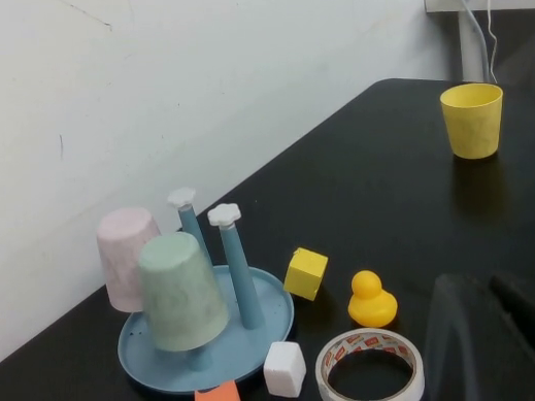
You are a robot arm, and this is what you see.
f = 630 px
The real-world length of the pale mint-green cup near <181, 289> comes to approximately 0.10 meters.
The real-world width of the pale mint-green cup near <181, 289> is close to 0.07 meters.
Along its longest axis, the yellow cup near <470, 119> measures 0.11 meters.
Looking at the light-blue cup stand near <263, 296> and the yellow cup near <470, 119>, what sits nearer the lens is the light-blue cup stand.
